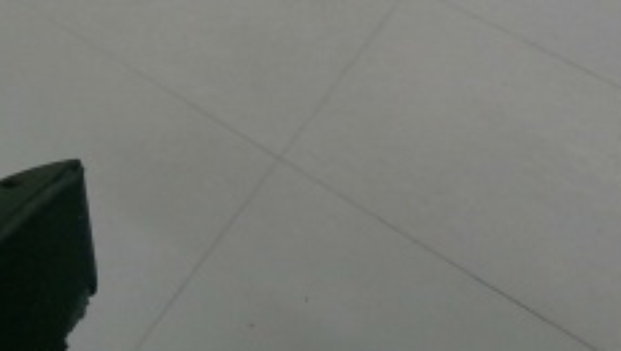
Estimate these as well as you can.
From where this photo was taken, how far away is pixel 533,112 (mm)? 212 mm
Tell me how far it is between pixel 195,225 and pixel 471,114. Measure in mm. 105 mm
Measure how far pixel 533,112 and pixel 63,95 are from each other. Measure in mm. 173 mm
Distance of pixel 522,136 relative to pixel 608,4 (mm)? 74 mm
